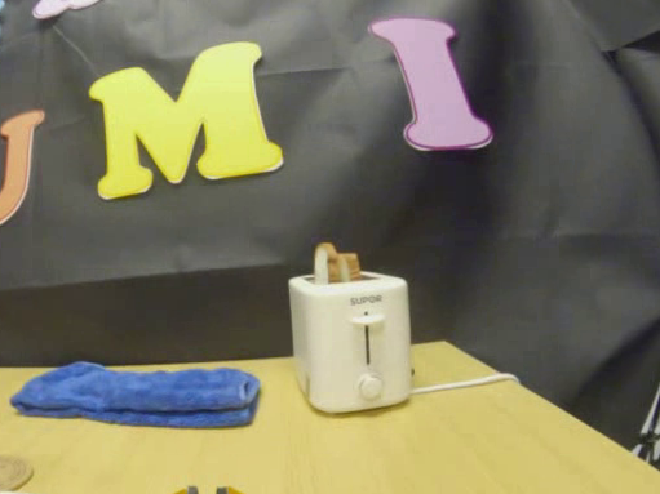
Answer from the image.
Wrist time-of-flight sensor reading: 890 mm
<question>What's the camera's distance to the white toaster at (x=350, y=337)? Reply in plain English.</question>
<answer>The picture puts the white toaster at (x=350, y=337) at a depth of 17.8 inches.</answer>
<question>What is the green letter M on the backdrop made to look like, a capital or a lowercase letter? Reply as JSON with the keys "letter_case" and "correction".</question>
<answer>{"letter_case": "capital", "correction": "The letter M is yellow, not green."}</answer>
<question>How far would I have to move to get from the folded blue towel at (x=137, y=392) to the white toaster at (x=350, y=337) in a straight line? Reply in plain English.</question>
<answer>Taking depth into account, the folded blue towel at (x=137, y=392) and the white toaster at (x=350, y=337) are 10.7 inches apart.</answer>
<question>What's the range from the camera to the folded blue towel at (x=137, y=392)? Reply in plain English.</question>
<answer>The range from the camera to the folded blue towel at (x=137, y=392) is 17.1 inches.</answer>
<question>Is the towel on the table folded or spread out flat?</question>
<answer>Folded</answer>
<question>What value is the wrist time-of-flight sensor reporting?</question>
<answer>The wrist time-of-flight sensor is reporting 890 mm.</answer>
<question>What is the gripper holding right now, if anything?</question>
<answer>Nothing visible</answer>
